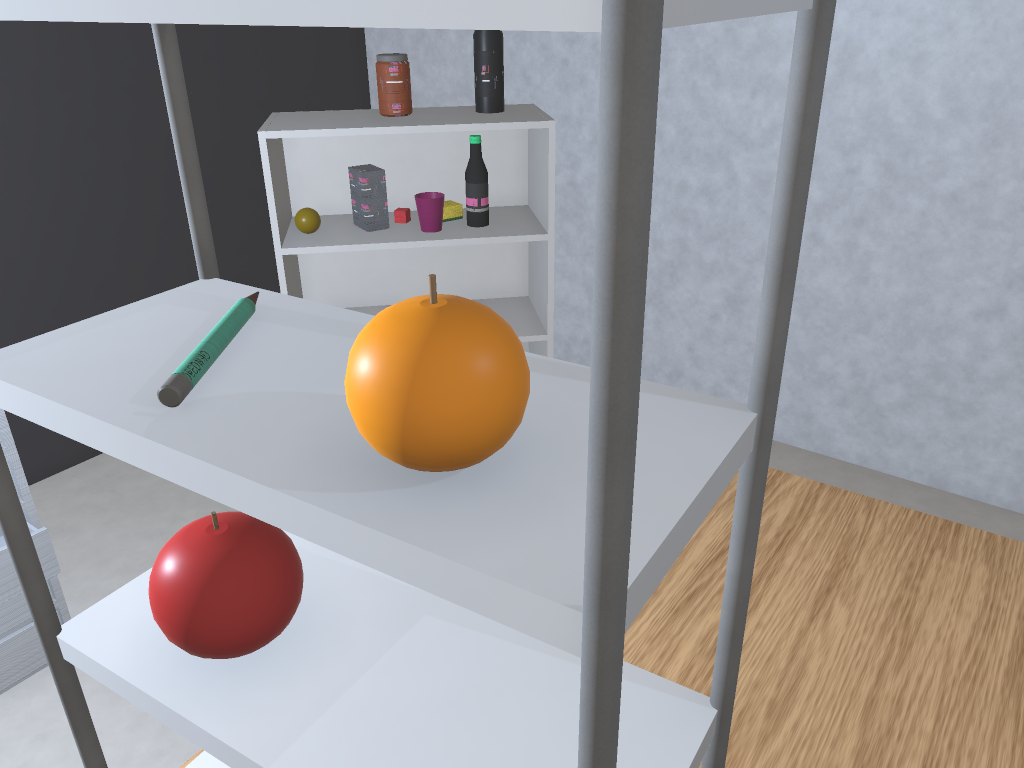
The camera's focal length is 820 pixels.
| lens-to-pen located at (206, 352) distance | 0.4 meters. |
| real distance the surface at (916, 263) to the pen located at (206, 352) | 2.4 meters. |
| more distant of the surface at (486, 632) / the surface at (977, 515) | The surface at (977, 515). |
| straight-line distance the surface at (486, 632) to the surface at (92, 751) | 0.3 meters. |
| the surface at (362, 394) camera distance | 0.3 meters. |
